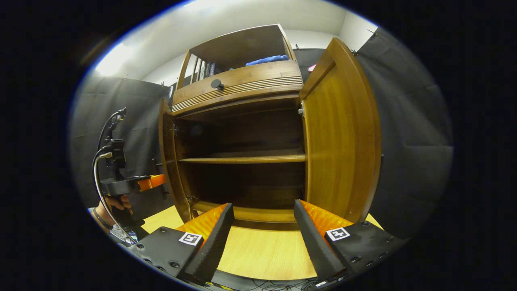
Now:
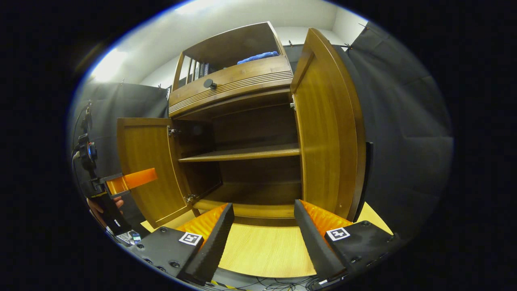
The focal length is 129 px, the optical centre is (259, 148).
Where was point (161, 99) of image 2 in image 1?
[162, 97]
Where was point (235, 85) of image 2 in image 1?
[243, 87]
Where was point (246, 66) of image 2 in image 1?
[255, 69]
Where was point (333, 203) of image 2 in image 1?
[341, 209]
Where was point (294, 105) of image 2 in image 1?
[303, 111]
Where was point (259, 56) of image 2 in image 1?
[268, 59]
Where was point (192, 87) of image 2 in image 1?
[197, 86]
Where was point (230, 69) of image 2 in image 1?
[238, 70]
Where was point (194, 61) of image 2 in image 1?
[200, 60]
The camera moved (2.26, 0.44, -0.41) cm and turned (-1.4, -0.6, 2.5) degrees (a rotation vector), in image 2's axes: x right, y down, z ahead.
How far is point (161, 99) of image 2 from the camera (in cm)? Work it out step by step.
Match in image 1: (162, 97)
Lens distortion: too large to triangulate
Depth ≈ 111.3 cm
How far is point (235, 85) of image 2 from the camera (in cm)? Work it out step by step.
Match in image 1: (243, 87)
Lens distortion: too large to triangulate
Depth ≈ 39.7 cm
